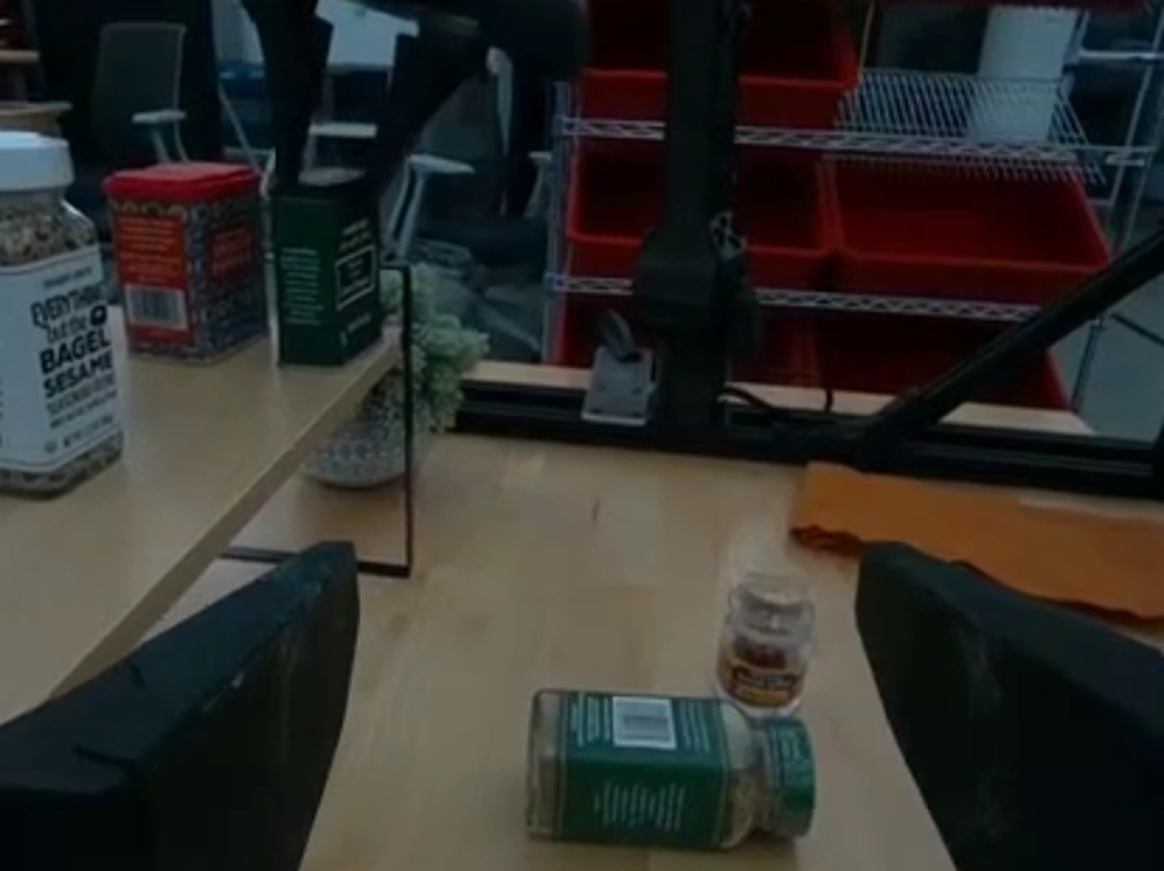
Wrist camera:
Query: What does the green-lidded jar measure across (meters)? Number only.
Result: 0.053
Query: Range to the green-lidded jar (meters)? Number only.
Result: 0.333
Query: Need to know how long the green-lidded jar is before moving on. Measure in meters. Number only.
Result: 0.105
